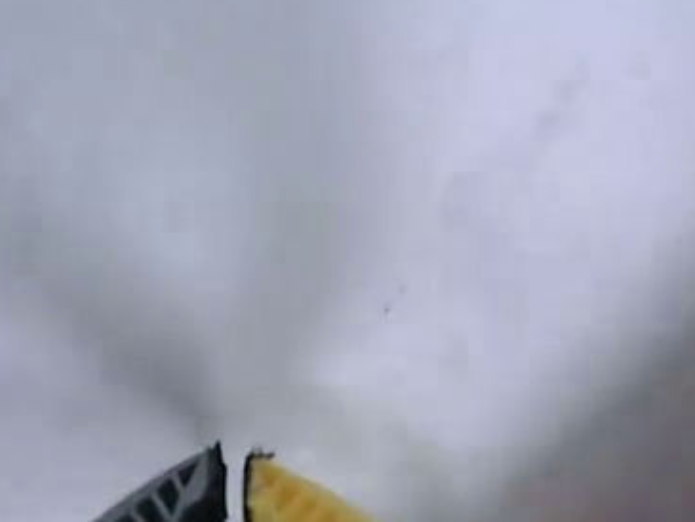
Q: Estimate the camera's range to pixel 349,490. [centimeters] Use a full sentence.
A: Pixel 349,490 has a depth from the camera of 13.6 centimeters.
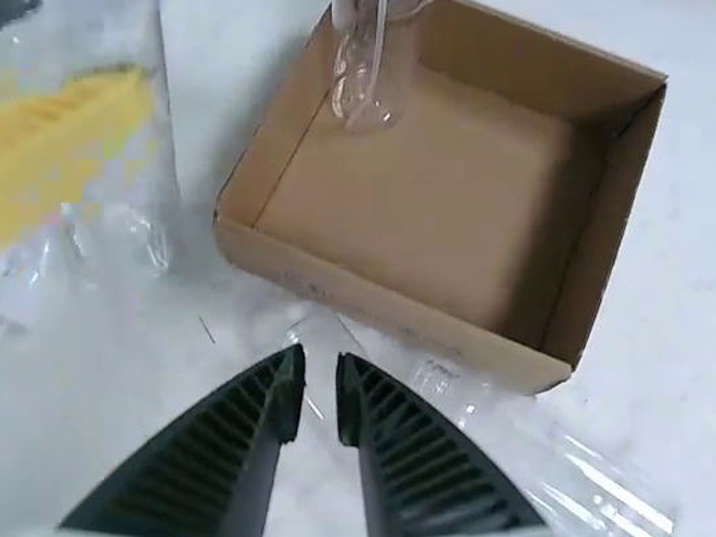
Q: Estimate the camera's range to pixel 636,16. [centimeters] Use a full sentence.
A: Pixel 636,16 has a depth from the camera of 36.2 centimeters.
